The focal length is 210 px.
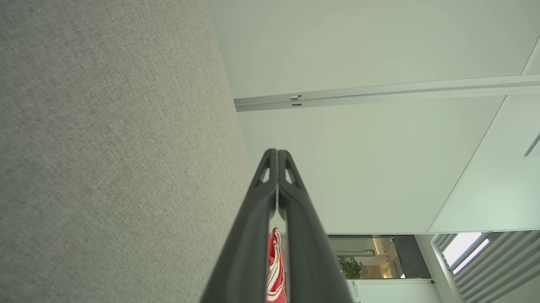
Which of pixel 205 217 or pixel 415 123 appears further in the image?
pixel 415 123

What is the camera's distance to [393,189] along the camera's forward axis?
105.8 centimetres

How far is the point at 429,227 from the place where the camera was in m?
1.282

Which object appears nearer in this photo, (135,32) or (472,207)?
(135,32)

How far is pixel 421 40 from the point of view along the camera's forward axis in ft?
1.923

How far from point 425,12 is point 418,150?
54.4 cm

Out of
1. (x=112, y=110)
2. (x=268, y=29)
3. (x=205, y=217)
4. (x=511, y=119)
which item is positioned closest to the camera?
(x=112, y=110)

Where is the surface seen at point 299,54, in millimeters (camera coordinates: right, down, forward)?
(96, -304, 647)

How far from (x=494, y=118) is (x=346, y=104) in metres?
0.556

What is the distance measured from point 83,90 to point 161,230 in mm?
128

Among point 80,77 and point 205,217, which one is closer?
point 80,77

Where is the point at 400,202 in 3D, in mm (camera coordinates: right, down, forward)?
(702, 273, 1121)

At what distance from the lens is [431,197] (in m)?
1.076

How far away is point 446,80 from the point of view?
65.8 centimetres

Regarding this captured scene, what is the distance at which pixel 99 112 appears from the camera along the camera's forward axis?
0.135m

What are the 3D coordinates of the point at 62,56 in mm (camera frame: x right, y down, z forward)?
(-117, -53, 112)

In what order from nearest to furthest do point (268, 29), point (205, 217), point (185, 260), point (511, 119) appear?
point (185, 260) → point (205, 217) → point (268, 29) → point (511, 119)

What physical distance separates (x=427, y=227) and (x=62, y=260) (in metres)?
1.656

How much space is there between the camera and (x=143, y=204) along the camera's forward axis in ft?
0.564

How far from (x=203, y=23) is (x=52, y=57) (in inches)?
8.56

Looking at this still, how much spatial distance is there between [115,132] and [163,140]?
0.162 ft

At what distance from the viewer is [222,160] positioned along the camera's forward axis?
32.8cm

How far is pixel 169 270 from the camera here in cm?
20.2
